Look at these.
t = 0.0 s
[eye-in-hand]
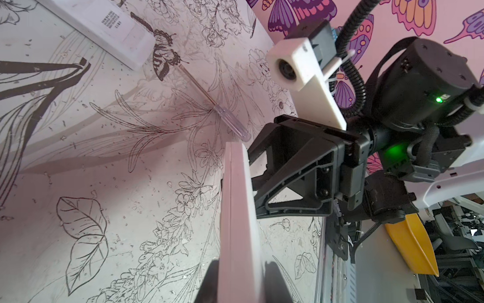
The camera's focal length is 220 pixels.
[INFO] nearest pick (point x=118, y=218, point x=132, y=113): point x=118, y=218
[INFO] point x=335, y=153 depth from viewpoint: 16.9 centimeters
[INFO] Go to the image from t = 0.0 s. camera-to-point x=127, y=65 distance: 25.2 centimeters
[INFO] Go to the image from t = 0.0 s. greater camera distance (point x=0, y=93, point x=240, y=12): point x=240, y=12
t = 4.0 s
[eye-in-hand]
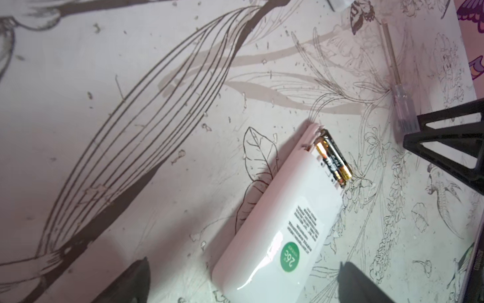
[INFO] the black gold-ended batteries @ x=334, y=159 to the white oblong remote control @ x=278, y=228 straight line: 7.2 centimeters
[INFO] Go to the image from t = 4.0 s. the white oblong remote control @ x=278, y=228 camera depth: 13.2 centimeters
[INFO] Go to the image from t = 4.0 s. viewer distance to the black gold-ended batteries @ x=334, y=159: 17.0 centimeters
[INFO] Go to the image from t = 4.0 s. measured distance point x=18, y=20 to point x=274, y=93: 13.5 centimeters
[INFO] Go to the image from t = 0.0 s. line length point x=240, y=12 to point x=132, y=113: 39.2 centimeters
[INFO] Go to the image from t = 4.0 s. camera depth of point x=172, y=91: 12.3 centimeters
